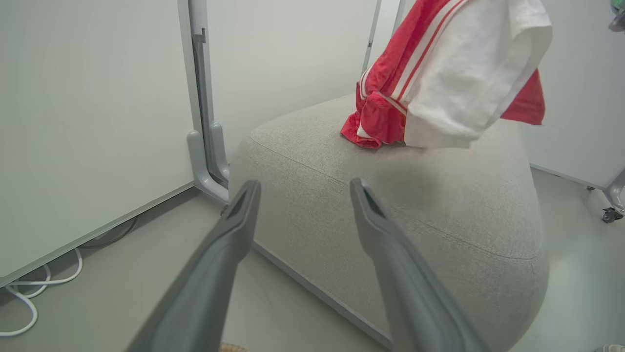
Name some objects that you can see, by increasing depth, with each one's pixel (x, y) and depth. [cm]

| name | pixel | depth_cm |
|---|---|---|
| gray fabric ottoman | [472, 213] | 31.4 |
| white partition board | [270, 59] | 81.9 |

